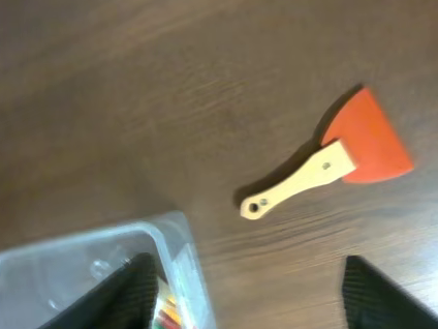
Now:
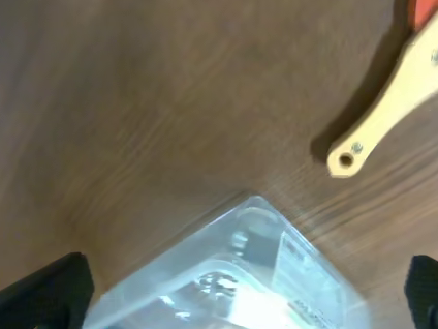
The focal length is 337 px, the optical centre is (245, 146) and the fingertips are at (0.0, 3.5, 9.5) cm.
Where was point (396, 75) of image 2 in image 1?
[301, 167]
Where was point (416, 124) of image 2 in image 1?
[303, 204]
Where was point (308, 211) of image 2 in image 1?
[211, 240]
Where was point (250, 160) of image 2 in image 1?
[189, 185]
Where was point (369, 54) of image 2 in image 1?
[293, 149]
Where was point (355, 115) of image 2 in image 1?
[269, 183]
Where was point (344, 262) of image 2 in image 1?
[219, 292]
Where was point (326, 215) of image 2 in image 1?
[222, 248]
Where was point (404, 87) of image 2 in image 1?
[303, 176]
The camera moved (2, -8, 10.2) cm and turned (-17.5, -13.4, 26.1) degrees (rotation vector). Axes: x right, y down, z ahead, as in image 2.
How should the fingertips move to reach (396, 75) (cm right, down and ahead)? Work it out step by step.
In image 1: (301, 167)
Lens distortion: small
Corrected for the turn = (301, 167) rotated by (17.5, 13.4, -26.1) degrees = (368, 14)
Shift in y = 14 − 75 = -61 px
Pixels from centre = 14 − 146 = -132 px
Depth = (focal length × move down − pixels from centre × move ahead) / shift = (337 × (-8) − (-132) × 10.2) / (-61) = (-2696 − (-1346.4)) / (-61) = -1349.6 / (-61) = 22.1 cm
Right of the camera = (x − centre x) × depth / focal length = (396 − 245) × 22.1 / 337 = 9.9 cm
Down from the camera = (y − centre y) × depth / focal length = (75 − 146) × 22.1 / 337 = -4.7 cm
From the fingertips = (right, down, depth) − fingertips = (9.9, -4.7, 22.1) − (0.0, 3.5, 9.5) = (9.9, -8.2, 12.6) cm
Between the fingers? no
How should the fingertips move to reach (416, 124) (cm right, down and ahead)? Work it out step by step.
In image 1: (303, 204)
Lens distortion: small
Corrected for the turn = (303, 204) rotated by (17.5, 13.4, -26.1) degrees = (385, 51)
Shift in y = 51 − 124 = -73 px
Pixels from centre = 51 − 146 = -95 px
Depth = (focal length × move down − pixels from centre × move ahead) / shift = (337 × (-8) − (-95) × 10.2) / (-73) = (-2696 − (-969)) / (-73) = -1727 / (-73) = 23.7 cm
Right of the camera = (x − centre x) × depth / focal length = (416 − 245) × 23.7 / 337 = 12.0 cm
Down from the camera = (y − centre y) × depth / focal length = (124 − 146) × 23.7 / 337 = -1.5 cm
From the fingertips = (right, down, depth) − fingertips = (12.0, -1.5, 23.7) − (0.0, 3.5, 9.5) = (12.0, -5.0, 14.2) cm
Between the fingers? no
